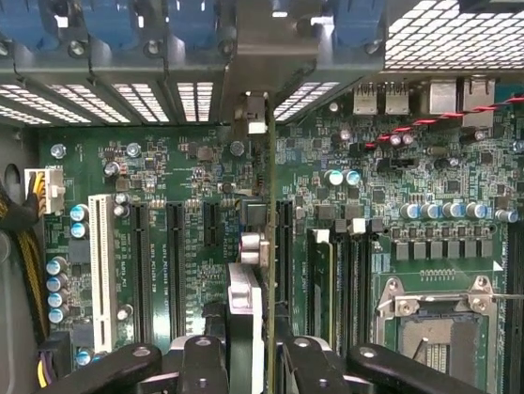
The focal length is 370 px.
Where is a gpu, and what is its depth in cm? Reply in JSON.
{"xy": [247, 316], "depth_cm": 12.1}
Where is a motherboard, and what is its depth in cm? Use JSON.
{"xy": [206, 157], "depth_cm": 21.0}
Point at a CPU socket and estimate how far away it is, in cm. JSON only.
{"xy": [435, 316], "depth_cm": 22.0}
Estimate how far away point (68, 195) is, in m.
0.208
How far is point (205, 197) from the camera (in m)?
0.212
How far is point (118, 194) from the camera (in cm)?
20.2
